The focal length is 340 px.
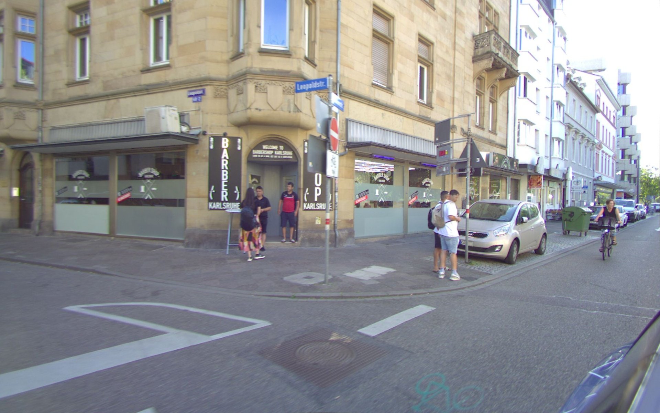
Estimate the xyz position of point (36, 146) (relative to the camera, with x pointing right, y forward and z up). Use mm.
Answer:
(-9268, 10931, 1736)

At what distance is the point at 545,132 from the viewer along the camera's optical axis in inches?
962

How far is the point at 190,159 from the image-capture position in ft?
31.8

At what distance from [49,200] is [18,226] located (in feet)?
8.49

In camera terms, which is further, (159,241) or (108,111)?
(108,111)

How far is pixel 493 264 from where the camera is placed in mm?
8203

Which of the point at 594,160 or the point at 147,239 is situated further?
the point at 594,160

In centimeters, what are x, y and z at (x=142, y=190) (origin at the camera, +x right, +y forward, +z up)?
(-562, 1048, 36)

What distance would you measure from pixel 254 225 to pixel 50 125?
979 centimetres

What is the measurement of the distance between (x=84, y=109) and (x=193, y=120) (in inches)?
187

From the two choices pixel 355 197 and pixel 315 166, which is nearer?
pixel 315 166

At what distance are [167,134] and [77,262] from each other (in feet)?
11.8

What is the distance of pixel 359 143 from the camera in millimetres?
9985

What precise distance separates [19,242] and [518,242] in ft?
48.5

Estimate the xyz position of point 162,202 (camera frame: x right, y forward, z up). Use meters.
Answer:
(-6.02, 12.62, -0.01)

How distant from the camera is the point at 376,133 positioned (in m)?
11.3

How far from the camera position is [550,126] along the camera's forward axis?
25.2 m

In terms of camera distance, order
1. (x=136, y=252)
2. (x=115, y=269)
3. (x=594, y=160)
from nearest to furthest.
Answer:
(x=115, y=269)
(x=136, y=252)
(x=594, y=160)

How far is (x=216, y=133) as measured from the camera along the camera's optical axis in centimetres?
948

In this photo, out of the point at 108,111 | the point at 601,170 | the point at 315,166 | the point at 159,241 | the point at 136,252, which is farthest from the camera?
the point at 601,170

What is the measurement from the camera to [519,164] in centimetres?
1981

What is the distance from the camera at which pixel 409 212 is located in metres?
12.9

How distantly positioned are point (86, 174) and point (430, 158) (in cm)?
1375
